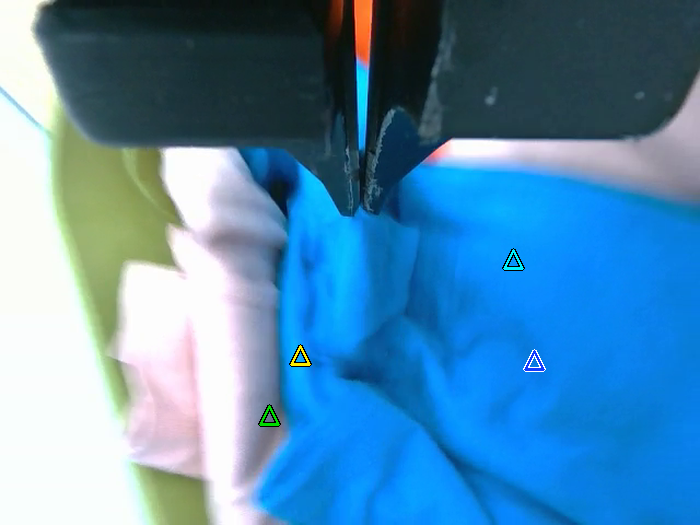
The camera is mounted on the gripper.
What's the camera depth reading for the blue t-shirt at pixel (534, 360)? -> About 175 millimeters.
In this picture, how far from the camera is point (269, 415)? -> About 183 millimeters.
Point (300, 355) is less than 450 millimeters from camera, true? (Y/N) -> Y.
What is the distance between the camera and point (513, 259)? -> About 182 millimeters.
